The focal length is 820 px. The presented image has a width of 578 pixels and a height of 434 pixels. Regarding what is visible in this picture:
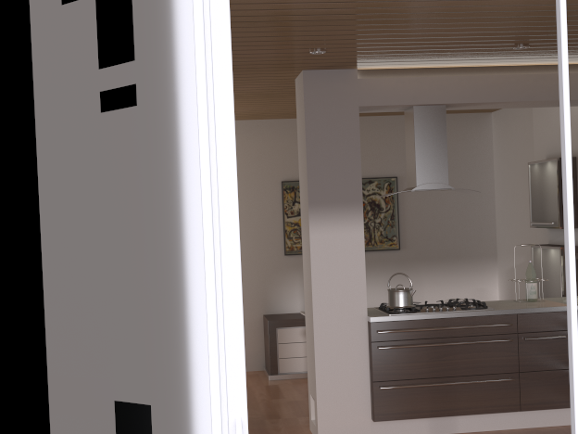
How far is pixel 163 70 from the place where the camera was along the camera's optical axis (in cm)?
239

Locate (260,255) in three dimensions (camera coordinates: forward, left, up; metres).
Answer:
(8.84, 0.31, -0.41)

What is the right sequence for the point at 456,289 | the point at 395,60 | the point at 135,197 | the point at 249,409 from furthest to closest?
the point at 456,289 > the point at 249,409 > the point at 395,60 > the point at 135,197

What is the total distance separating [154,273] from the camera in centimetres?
238

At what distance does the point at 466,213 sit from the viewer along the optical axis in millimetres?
9136

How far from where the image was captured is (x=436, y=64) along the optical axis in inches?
234

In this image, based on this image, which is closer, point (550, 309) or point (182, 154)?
point (182, 154)

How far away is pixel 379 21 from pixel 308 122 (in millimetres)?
1501

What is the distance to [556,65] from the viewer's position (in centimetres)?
621

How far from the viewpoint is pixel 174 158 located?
2.39m

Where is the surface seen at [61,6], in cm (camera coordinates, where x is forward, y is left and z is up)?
(235, 65, 60)

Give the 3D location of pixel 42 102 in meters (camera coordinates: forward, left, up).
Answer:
(2.34, 0.71, 0.33)

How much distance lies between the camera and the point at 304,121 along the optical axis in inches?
235

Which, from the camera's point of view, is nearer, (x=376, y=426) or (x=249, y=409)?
(x=376, y=426)

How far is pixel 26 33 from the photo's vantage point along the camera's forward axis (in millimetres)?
2340

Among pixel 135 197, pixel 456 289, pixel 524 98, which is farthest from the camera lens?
pixel 456 289

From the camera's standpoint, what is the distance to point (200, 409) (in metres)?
2.40

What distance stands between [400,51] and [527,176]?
3.41 meters

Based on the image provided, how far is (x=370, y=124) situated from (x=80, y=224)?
689cm

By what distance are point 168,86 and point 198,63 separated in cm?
11

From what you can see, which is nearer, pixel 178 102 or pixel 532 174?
pixel 178 102

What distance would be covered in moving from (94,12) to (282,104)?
5.39 m

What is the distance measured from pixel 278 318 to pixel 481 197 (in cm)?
267
